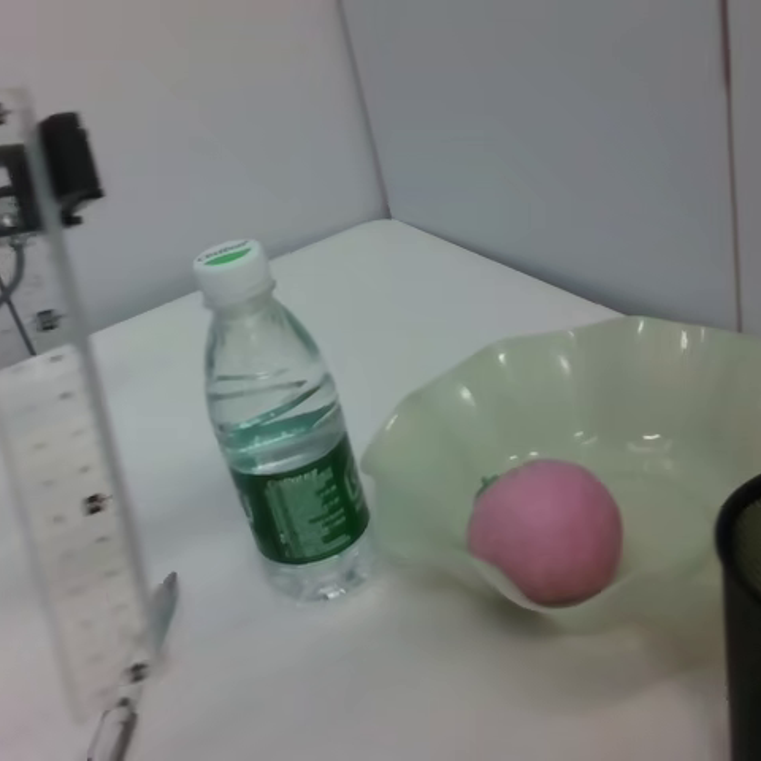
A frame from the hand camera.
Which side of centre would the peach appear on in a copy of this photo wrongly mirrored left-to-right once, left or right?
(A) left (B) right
(A) left
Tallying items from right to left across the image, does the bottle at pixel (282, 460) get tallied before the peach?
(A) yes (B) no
(B) no
